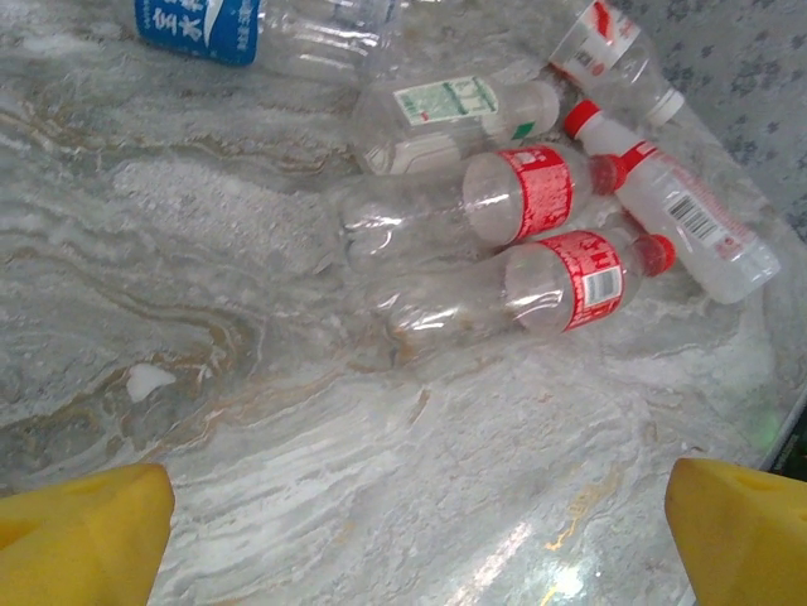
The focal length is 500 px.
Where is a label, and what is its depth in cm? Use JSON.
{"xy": [217, 30], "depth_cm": 29.7}
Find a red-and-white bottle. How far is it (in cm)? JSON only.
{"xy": [724, 255], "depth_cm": 37.2}
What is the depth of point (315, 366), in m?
0.28
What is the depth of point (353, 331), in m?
0.30
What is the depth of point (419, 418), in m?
0.29
